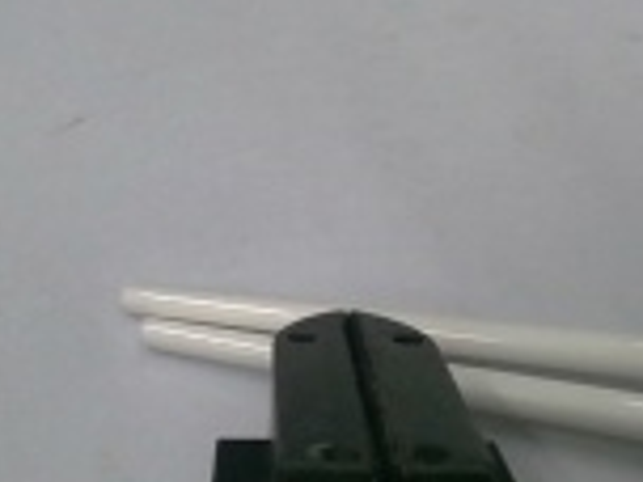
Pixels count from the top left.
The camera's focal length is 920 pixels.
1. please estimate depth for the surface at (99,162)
14.2 centimetres
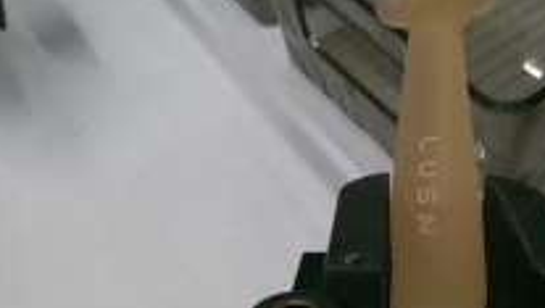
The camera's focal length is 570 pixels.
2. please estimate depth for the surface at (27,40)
36.0 centimetres
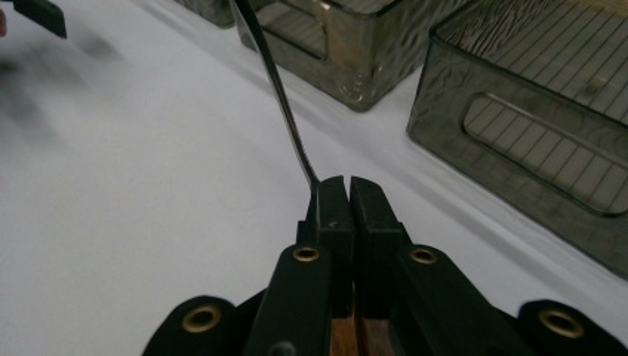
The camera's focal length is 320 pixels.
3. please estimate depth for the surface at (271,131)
23.7 centimetres
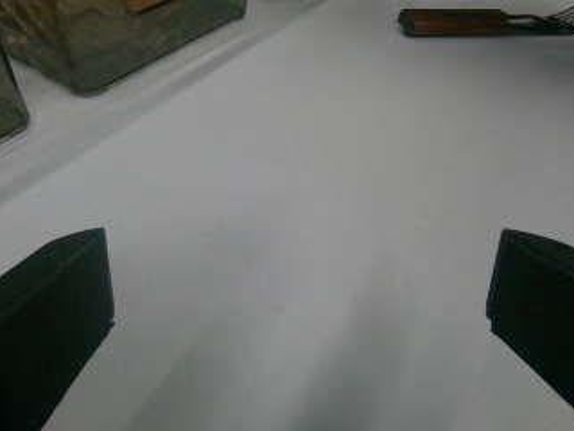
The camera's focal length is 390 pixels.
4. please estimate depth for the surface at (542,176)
21.2 centimetres
